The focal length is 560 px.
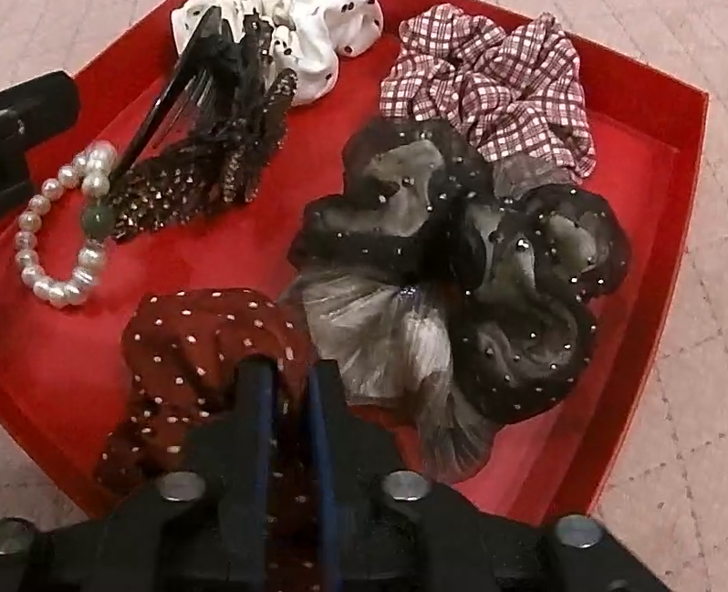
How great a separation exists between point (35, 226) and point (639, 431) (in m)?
0.24

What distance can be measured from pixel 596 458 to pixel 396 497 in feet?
0.28

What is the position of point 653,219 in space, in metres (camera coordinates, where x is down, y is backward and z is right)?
(-0.026, -0.196, 0.114)

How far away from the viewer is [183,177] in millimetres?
175

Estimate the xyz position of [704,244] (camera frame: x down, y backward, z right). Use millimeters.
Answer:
(-16, -195, 138)

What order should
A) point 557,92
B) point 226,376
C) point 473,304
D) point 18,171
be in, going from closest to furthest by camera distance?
point 18,171 → point 226,376 → point 473,304 → point 557,92

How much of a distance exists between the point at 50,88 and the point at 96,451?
0.11 m

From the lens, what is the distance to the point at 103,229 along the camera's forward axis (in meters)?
0.17

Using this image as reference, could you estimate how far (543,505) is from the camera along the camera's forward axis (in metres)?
0.15

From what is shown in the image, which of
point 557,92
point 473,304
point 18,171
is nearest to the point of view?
point 18,171

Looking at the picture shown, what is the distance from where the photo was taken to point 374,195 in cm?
15.5

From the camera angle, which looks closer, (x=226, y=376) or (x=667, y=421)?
(x=226, y=376)

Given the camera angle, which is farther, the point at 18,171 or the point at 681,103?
the point at 681,103

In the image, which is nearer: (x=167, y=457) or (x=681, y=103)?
(x=167, y=457)

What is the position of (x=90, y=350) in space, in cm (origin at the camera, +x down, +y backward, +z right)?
(2.1, -17.6, -9.3)

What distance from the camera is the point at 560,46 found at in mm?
189

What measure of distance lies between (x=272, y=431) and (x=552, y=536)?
5.3 cm

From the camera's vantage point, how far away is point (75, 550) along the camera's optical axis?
0.07m

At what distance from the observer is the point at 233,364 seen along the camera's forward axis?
0.11 metres

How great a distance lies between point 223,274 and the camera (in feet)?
0.62

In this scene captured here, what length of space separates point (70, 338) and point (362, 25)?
0.18 meters

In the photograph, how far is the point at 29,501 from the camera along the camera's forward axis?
0.506ft

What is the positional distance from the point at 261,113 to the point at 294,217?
39 millimetres
